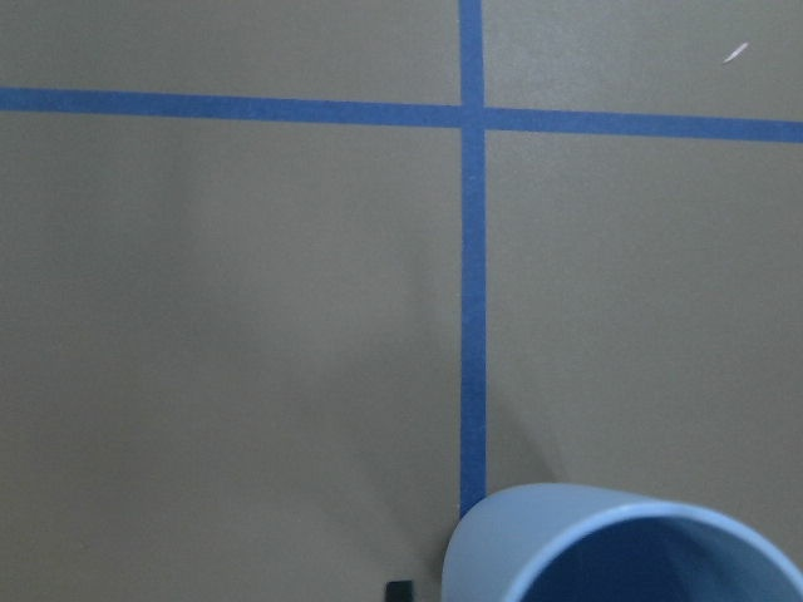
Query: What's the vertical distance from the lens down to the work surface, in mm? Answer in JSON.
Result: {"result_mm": 228}
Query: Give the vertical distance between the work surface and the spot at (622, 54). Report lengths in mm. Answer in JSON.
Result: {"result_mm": 0}
